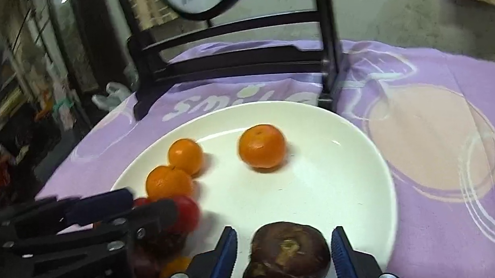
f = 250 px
(1) Scanning the photo from its right edge to its left, does the centre come after or before the white oval plate at [335, 180]?
Options: after | before
Solution: after
(2) Moving the white oval plate at [335, 180] away from the photo's centre by pulling: which side is the puller on, right or left?
Options: left | right
Solution: right
